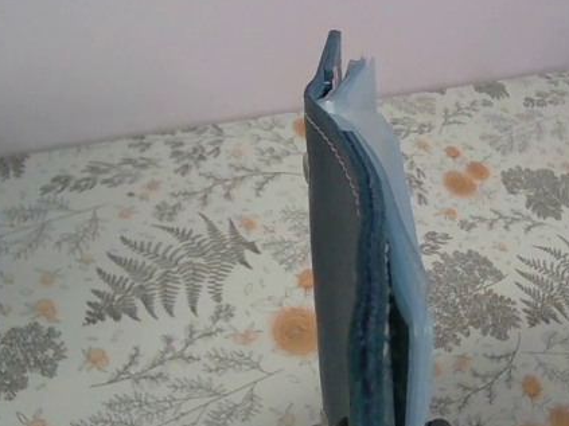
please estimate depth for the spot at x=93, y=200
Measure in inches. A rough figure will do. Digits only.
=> 22
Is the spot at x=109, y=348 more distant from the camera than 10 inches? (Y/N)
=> Y
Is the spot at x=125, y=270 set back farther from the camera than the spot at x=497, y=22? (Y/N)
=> N
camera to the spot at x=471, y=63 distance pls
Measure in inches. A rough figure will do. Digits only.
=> 30
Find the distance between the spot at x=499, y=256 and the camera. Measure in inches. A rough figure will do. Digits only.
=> 23
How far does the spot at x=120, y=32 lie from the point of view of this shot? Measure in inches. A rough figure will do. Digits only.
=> 21
